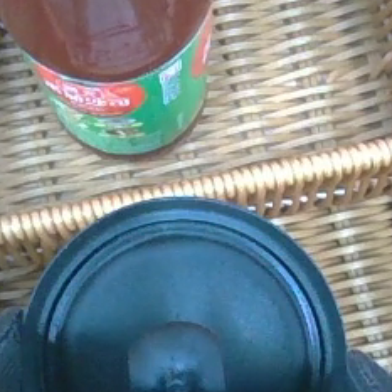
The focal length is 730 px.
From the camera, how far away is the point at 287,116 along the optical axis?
0.26m

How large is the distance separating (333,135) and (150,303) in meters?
0.16

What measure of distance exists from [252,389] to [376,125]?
0.562 ft

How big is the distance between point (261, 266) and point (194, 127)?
145mm

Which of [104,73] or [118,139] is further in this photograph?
[118,139]

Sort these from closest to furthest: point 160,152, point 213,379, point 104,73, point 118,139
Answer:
point 213,379
point 104,73
point 118,139
point 160,152

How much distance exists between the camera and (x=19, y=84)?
266 mm

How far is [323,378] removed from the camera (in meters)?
0.11

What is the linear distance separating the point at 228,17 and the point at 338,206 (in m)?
0.08

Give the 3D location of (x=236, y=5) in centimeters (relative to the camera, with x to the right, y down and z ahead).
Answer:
(1.5, -6.9, 27.3)

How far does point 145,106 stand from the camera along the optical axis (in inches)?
7.82

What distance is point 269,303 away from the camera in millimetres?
117

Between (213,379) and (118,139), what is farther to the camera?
(118,139)

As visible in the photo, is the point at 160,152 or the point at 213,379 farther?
the point at 160,152

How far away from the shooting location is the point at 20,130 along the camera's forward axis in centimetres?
26.2

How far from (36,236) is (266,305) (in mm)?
102

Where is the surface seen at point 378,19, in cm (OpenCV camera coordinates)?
(6.4, -6.2, 26.3)

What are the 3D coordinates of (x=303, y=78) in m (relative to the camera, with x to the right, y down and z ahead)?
(0.039, -0.042, 0.267)

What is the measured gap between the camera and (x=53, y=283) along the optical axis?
0.12 metres

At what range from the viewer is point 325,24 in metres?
0.27

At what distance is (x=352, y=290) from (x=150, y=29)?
5.11 inches

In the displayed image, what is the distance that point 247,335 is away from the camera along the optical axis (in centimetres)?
11.5

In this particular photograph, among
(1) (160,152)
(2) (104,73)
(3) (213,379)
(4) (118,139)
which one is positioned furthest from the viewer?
(1) (160,152)
